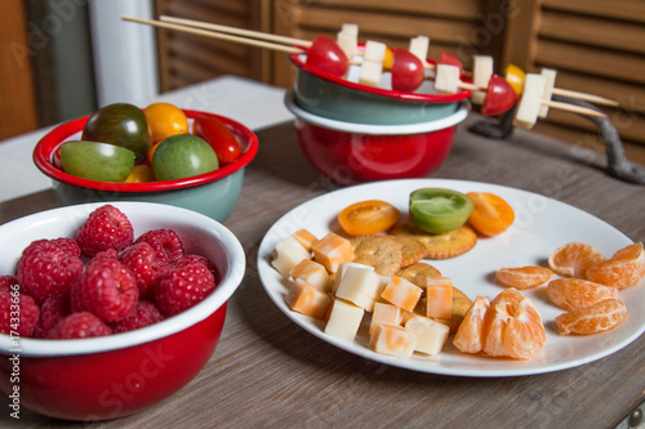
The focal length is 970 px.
* **closer: the orange seen at (514, 327) or the stacked bowl seen at (370, 125):** The orange.
* **the red rimmed bowl seen at (168, 192) distance to camera:** 19.1 inches.
* **the spot at pixel (641, 196)–the orange seen at (514, 327) distance:** 8.5 inches.
* **larger camera distance the spot at pixel (209, 165) or the spot at pixel (641, 196):** The spot at pixel (641, 196).
* **the spot at pixel (448, 219)–the stacked bowl seen at (370, 125) distance:** 3.0 inches.
